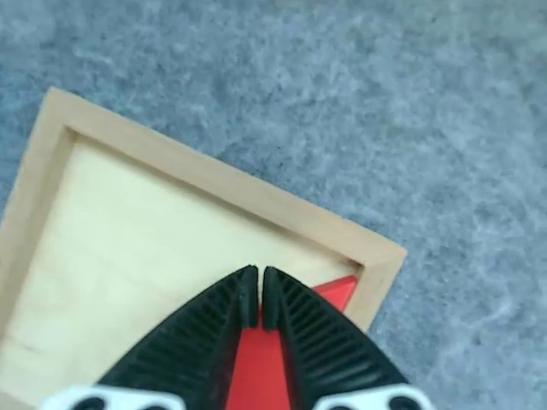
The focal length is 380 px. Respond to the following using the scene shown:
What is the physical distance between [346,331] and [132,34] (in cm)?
11.0

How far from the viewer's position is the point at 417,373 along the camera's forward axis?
12.8 centimetres

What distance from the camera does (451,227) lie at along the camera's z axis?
0.122 metres

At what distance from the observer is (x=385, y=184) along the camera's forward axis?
122mm

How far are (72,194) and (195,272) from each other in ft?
0.158

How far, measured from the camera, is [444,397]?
128 millimetres

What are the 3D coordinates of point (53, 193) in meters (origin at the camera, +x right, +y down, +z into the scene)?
(-0.076, -0.004, 0.128)

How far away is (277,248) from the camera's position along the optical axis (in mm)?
125

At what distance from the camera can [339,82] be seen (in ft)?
0.390

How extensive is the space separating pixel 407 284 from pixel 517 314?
0.117 ft

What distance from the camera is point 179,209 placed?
0.126 m

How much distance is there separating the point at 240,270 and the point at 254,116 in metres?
0.048

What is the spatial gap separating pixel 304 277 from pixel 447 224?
0.048 m

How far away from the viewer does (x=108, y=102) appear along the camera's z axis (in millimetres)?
125

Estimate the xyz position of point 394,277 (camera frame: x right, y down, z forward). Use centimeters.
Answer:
(3.5, 2.3, 12.2)

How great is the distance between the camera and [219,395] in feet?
0.288

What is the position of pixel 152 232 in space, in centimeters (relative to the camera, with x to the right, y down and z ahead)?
(-4.3, 0.9, 12.7)

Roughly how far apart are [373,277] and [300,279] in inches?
0.91
